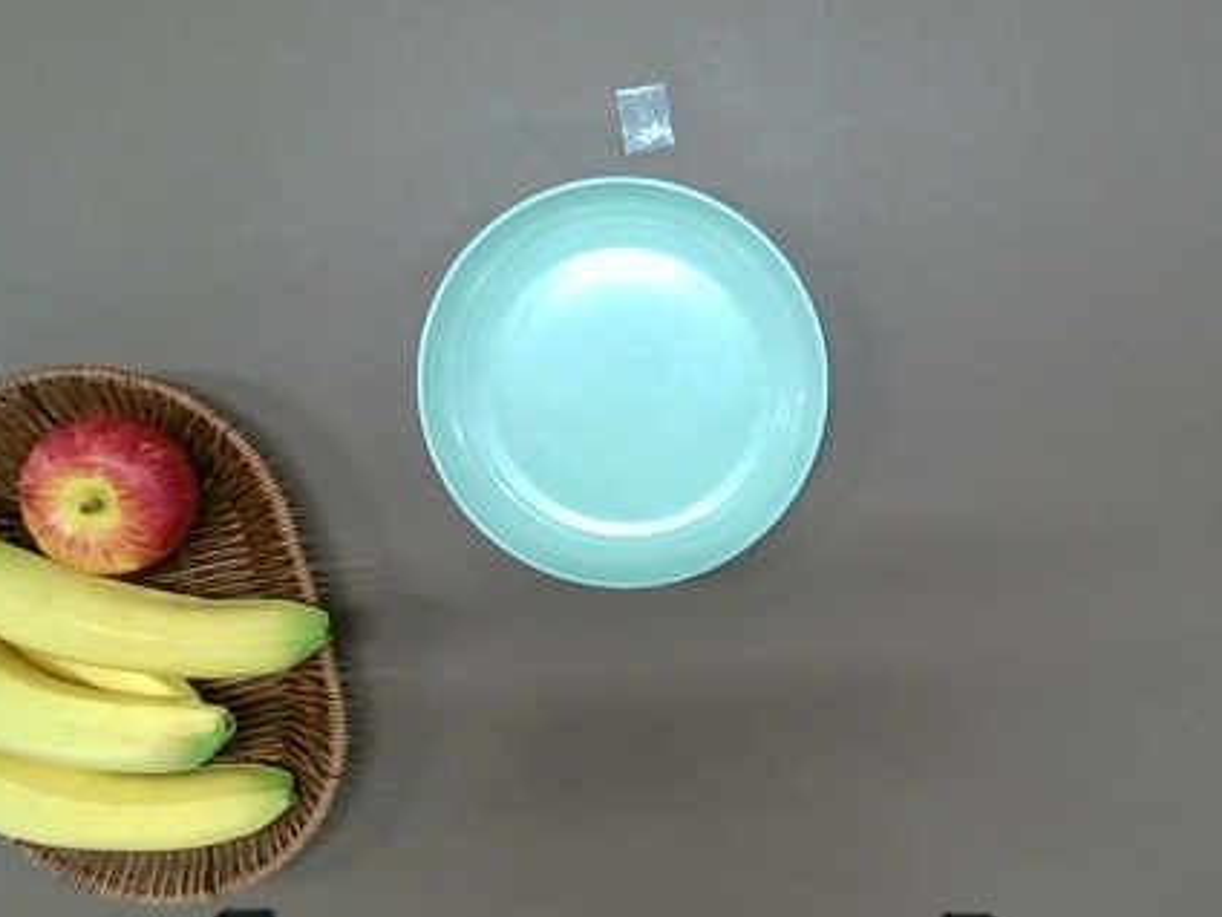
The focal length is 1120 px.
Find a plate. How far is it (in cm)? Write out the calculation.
Location: (621, 350)
Edges: (419, 382), (828, 382)
Span in pixels = 828 − 419 = 409 px
Actual span ≈ 19.7 cm
Distance = focal length × actual span / span in pixels = 1120 × 19.7 / 409 = 53.9 cm
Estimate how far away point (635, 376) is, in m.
0.56
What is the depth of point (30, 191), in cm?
54.7
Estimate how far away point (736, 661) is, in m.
0.58
